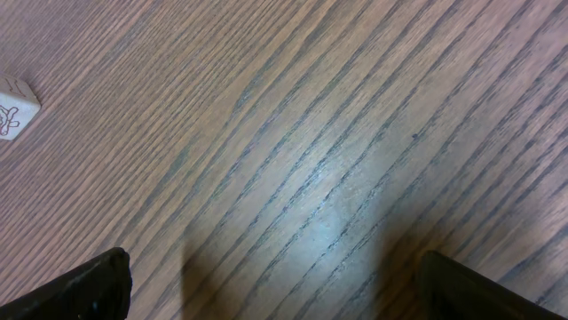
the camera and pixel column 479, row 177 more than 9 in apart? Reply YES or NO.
NO
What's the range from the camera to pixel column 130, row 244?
Somewhere near 13.4 cm.
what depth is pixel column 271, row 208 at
The depth is 11.7 cm.
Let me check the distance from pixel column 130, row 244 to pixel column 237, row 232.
Best guess: 5.5 cm.
